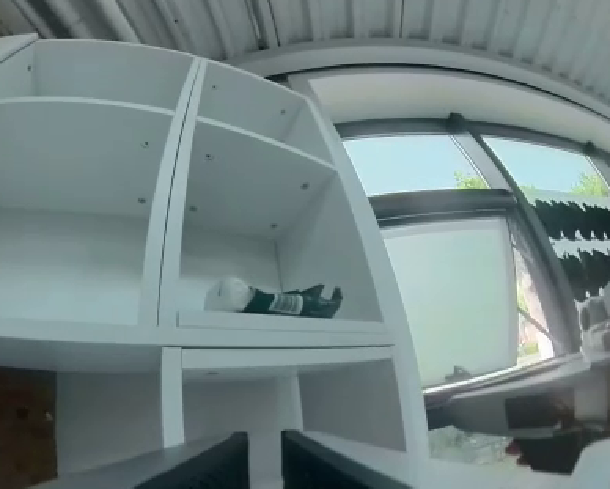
Compute the depth of point (227,95) in camera coordinates. Answer in millimeters. Return JSON.
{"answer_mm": 557}

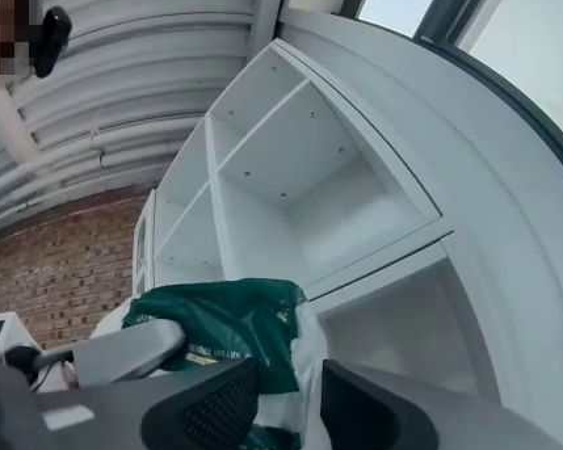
Compute the depth of point (181,268) in camera coordinates. Answer in millimeters. Return JSON.
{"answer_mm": 665}

